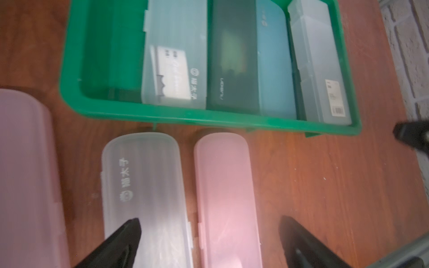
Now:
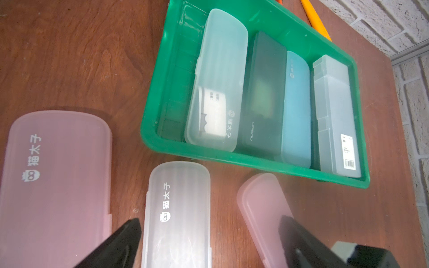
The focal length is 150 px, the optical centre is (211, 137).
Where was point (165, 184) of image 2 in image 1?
[121, 160]
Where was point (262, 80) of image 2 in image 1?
[229, 31]
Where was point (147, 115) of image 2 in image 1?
[66, 71]
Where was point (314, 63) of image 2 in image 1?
[288, 6]
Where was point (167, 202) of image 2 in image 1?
[127, 179]
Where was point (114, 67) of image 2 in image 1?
[39, 34]
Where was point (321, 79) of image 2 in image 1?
[298, 23]
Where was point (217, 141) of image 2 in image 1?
[181, 105]
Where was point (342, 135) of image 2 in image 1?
[326, 81]
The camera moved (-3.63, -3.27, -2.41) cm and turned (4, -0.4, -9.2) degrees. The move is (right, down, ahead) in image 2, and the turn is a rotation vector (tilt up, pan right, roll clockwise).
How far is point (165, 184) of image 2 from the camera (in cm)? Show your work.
Same point in image 1: (121, 160)
Lens distortion: small
With the camera's turn undone = (121, 160) rotated by (-4, 0.4, 9.2) degrees = (118, 156)
Shift in x = 118 - 165 = -47 px
Pixels from centre = 118 - 211 = -93 px
Depth = (focal length * move right - pixels from centre * move ahead) / shift = (150 * (-3.63) - (-93) * (-2.41)) / (-47) = (-544.5 - 224.13) / (-47) = -768.63 / (-47) = 16.4 cm
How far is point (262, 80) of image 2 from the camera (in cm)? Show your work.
Same point in image 1: (229, 31)
Lens distortion: small, but non-square pixels can throw off triangulation
Depth by eye ≈ 24.8 cm
